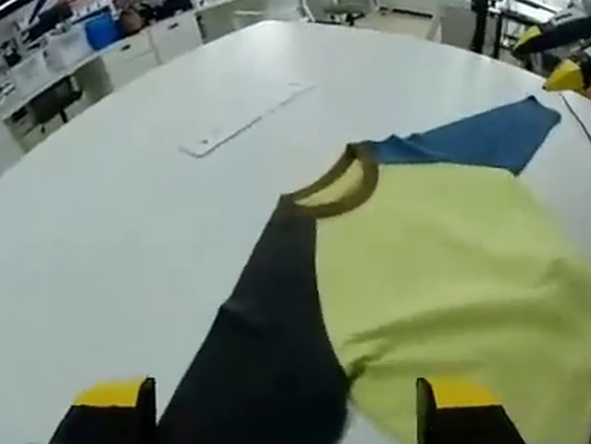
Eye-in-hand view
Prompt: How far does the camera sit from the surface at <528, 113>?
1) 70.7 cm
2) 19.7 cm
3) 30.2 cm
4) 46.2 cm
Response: 4

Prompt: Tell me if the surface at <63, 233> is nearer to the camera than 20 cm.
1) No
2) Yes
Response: 1

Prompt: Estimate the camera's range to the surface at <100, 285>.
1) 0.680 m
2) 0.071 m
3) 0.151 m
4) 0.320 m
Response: 4

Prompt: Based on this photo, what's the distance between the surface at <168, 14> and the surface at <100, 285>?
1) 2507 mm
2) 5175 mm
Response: 1

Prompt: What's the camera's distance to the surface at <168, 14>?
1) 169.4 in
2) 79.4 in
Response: 2

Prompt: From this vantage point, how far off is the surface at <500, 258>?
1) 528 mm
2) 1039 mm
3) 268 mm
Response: 3

